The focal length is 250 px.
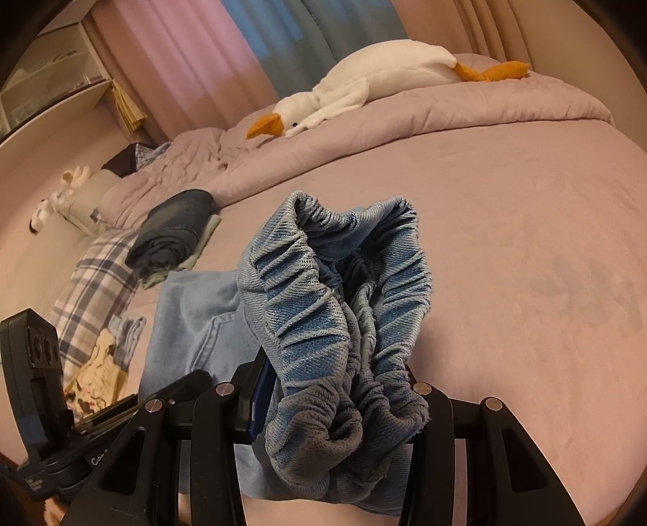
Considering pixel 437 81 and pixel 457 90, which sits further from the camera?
pixel 437 81

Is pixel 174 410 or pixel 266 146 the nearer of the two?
pixel 174 410

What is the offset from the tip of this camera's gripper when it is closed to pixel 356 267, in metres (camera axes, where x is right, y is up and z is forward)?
(0.014, 0.041, -0.017)

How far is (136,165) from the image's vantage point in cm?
95.8

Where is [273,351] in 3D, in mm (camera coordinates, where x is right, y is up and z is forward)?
(-16, -25, 81)

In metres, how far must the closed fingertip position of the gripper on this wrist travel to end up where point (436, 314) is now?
0.13

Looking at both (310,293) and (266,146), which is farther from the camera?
(266,146)

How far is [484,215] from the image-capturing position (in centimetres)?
25.6

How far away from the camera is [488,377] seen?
0.503 ft

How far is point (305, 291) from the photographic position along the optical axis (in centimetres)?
7.8

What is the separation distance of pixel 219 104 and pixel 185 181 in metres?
0.67

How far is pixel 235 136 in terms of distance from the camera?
98.2 cm

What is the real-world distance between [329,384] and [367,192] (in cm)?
37.2

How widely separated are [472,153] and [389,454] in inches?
18.03

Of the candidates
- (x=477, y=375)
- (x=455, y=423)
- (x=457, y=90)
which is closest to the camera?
(x=455, y=423)

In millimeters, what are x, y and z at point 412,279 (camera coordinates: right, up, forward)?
(37, -1, 98)

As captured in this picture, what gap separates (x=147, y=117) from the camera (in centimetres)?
100.7

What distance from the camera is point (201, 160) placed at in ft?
3.10

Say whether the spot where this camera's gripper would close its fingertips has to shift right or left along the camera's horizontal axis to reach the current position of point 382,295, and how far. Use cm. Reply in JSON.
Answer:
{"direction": "right", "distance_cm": 2.4}

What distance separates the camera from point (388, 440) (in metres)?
0.06

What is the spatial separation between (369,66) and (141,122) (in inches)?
53.03

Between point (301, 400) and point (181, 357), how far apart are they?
0.16 metres

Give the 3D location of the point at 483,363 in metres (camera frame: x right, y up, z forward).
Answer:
(0.129, -0.069, 0.162)

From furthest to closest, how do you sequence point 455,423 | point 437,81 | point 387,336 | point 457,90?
1. point 437,81
2. point 457,90
3. point 387,336
4. point 455,423

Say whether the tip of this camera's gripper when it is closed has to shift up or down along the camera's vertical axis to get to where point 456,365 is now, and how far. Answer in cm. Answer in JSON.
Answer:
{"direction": "down", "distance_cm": 3.5}

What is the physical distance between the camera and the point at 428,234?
0.28 metres

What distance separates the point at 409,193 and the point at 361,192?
85 mm
